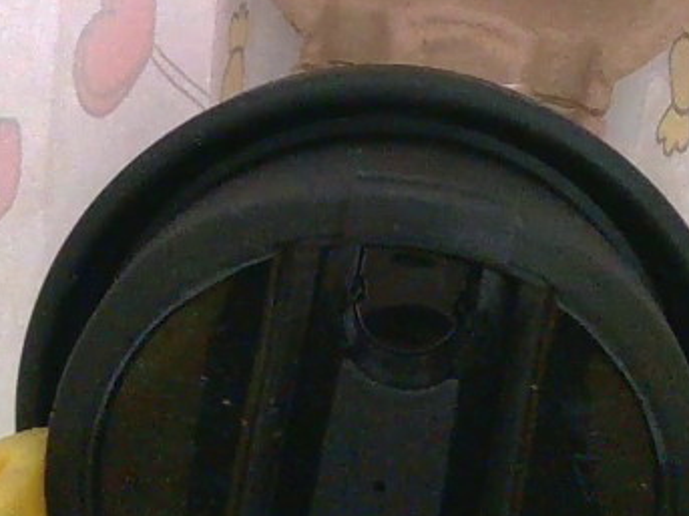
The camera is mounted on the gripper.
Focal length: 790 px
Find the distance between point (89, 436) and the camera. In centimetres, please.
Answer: 8.6 centimetres.
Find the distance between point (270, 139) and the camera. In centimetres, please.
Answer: 9.9 centimetres.
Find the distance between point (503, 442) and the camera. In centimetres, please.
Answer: 8.5 centimetres.
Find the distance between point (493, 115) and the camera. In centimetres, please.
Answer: 9.5 centimetres.
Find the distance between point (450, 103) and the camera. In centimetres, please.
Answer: 9.5 centimetres.
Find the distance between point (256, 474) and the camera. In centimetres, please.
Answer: 8.7 centimetres.
